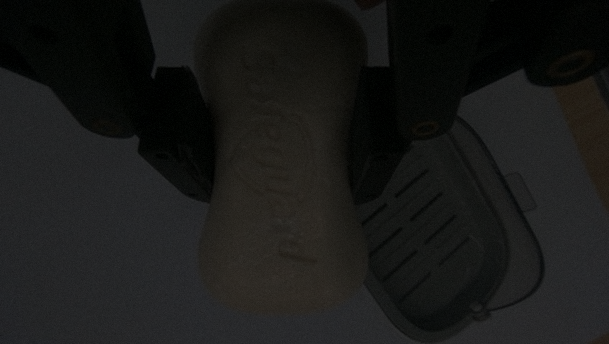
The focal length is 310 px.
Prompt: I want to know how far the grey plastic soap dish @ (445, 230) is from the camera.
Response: 17.6 cm

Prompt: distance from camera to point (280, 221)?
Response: 7.8 cm

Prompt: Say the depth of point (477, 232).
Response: 18.0 cm

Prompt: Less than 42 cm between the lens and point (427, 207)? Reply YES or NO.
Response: YES

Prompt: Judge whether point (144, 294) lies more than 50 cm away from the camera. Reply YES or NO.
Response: NO

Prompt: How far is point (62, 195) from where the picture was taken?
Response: 19.3 cm

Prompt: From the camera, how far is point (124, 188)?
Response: 19.3 cm

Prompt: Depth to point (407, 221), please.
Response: 16.9 cm

